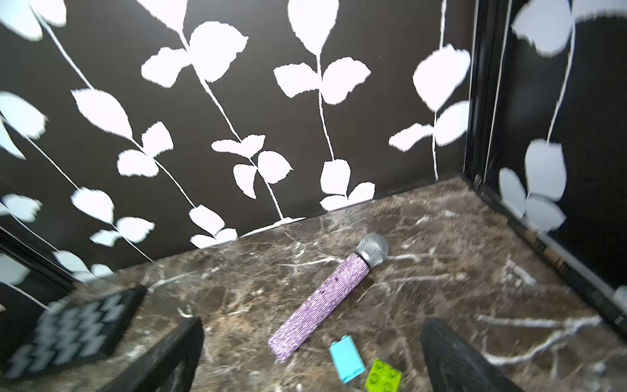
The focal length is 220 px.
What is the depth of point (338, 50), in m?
0.386
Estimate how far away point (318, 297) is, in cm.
33.7
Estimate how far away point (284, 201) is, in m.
0.559
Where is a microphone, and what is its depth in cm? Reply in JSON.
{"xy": [322, 302], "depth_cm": 33.4}
